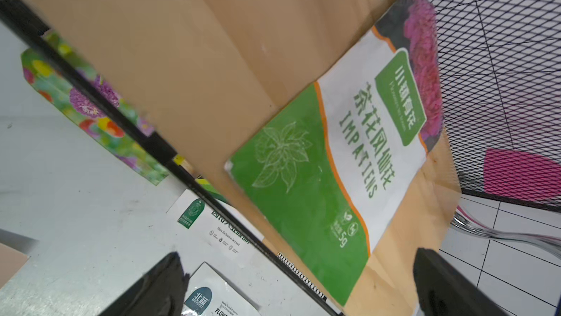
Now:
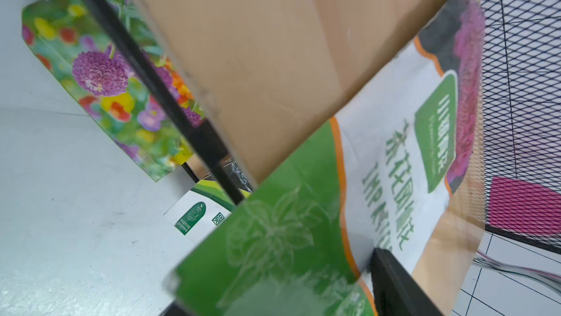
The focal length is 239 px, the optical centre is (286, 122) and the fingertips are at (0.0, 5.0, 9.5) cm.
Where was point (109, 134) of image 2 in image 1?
[108, 150]
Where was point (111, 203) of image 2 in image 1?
[125, 195]
